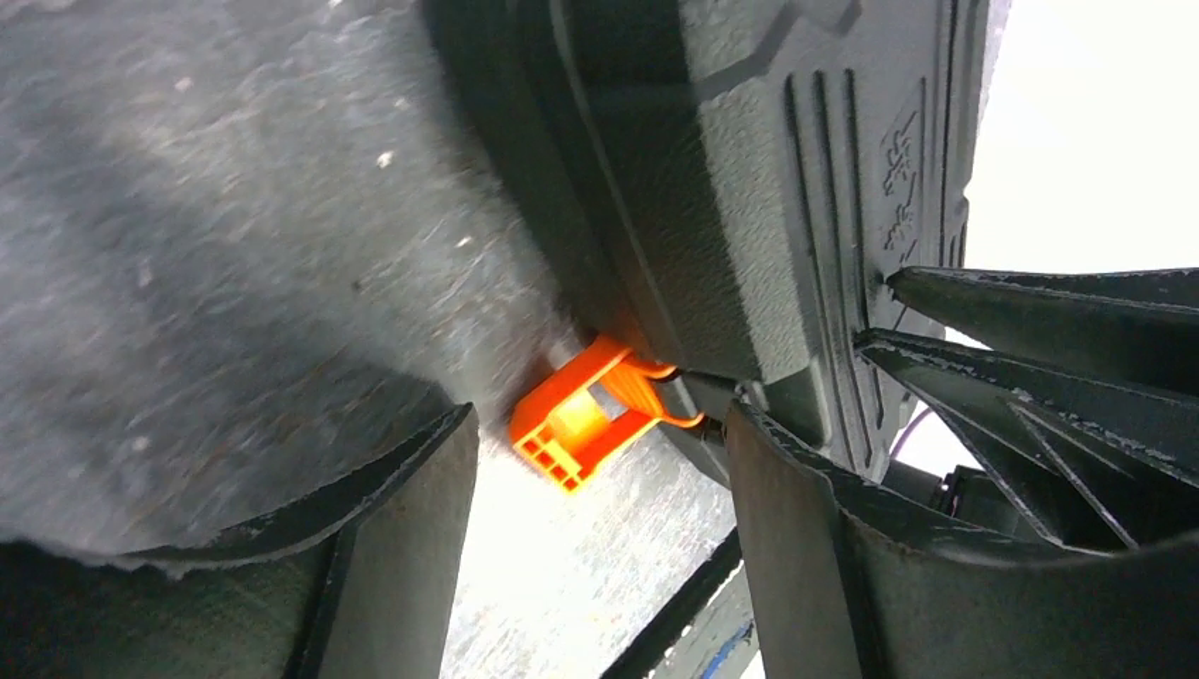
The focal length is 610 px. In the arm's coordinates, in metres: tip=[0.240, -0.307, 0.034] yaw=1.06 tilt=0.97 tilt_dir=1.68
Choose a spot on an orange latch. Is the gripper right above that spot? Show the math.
Orange latch: at (567, 437)
Going straight down, the gripper lands at: (550, 397)
Offset right in the picture ≈ 0.009 m
Offset up in the picture ≈ -0.018 m
Picture right, in the arm's axes = (cos(yaw), sin(yaw)) = (cos(1.06), sin(1.06)) = (0.489, 0.872)
Picture up, in the arm's axes = (-sin(yaw), cos(yaw)) = (-0.872, 0.489)
Move = offset right × picture right + offset up × picture up = 0.009 × (0.489, 0.872) + (-0.018) × (-0.872, 0.489) = (0.020, -0.001) m
New position = tip + move = (0.240, -0.307) + (0.020, -0.001) = (0.260, -0.308) m
Length of the move = √(0.020² + (-0.001)²) = 0.02002 m
Lined up (within 0.02 m)? 0.02002 ≥ 0.02, so no
